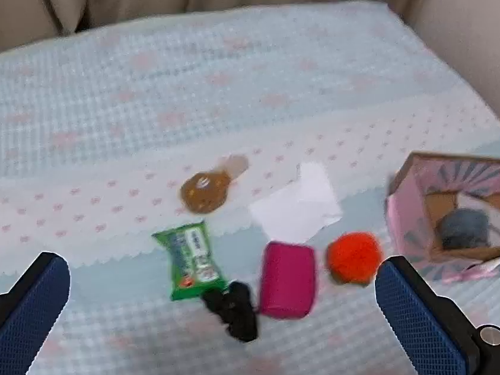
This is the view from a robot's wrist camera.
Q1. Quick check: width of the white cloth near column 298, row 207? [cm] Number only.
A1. 9.3

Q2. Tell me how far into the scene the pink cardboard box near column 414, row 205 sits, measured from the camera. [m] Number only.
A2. 0.486

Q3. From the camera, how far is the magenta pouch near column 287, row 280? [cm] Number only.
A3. 44.1

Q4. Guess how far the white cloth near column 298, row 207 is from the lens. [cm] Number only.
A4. 56.9

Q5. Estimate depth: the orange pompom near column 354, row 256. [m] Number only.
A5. 0.467

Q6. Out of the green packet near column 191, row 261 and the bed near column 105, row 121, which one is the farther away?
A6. bed

